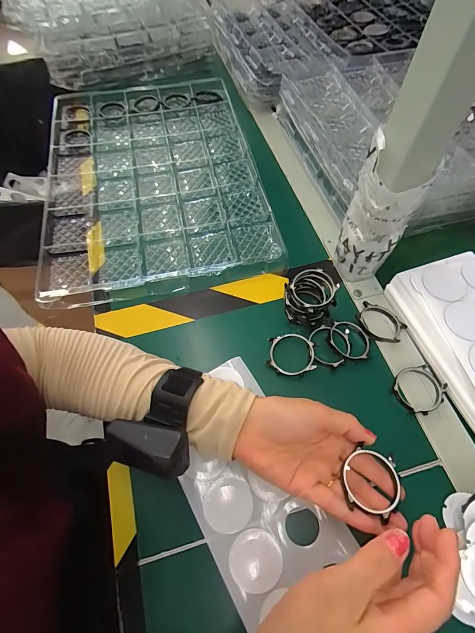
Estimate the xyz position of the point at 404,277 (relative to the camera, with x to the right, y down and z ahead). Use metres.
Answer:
(0.185, -0.043, 0.367)

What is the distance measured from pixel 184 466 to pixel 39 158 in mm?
1126

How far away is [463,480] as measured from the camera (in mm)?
301

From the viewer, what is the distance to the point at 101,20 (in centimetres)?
55.9

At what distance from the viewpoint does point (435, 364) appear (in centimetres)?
34.0

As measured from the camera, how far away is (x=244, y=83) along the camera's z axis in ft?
1.795

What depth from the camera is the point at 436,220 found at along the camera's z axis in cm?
43.2

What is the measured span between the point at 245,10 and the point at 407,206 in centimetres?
63.1

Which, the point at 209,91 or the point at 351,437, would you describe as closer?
the point at 351,437

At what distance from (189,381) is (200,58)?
659 millimetres

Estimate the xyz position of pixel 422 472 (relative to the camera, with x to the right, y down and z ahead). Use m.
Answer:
(0.171, 0.144, 0.307)

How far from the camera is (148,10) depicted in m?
0.561

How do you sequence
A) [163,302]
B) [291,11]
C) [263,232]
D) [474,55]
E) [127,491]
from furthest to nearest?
[291,11] → [263,232] → [163,302] → [127,491] → [474,55]

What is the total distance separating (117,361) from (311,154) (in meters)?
0.403

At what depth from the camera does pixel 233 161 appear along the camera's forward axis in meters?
0.517

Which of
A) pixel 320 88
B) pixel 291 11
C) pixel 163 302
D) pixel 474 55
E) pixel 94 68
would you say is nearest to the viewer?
pixel 474 55

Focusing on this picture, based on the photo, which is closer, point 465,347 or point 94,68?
point 465,347

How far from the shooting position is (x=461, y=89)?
22.8cm

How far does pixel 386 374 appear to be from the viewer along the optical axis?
347 millimetres

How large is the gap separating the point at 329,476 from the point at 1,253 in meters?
0.794

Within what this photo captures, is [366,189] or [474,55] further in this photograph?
[366,189]

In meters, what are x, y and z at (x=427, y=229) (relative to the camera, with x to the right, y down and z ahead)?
(0.260, -0.118, 0.453)

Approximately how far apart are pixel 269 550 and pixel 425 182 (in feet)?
1.105
